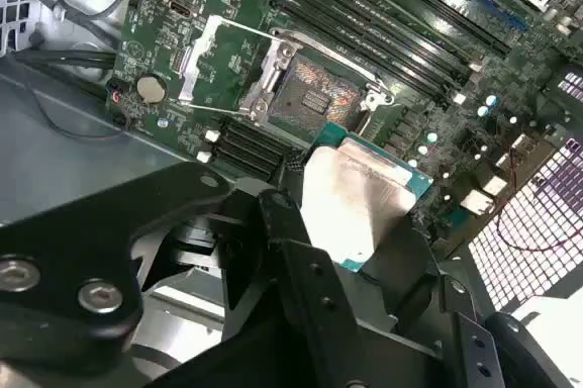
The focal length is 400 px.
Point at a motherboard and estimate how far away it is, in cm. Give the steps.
Pixel: (234, 73)
Edges: (107, 106), (540, 106)
Size in pixels = 540 - 107 = 433 px
Actual size ~ 33.3 cm
Depth = focal length * actual size / size in pixels = 400 * 33.3 / 433 = 30.8 cm
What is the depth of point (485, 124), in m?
0.311
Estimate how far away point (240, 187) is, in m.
0.118
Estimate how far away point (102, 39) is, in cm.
29.3
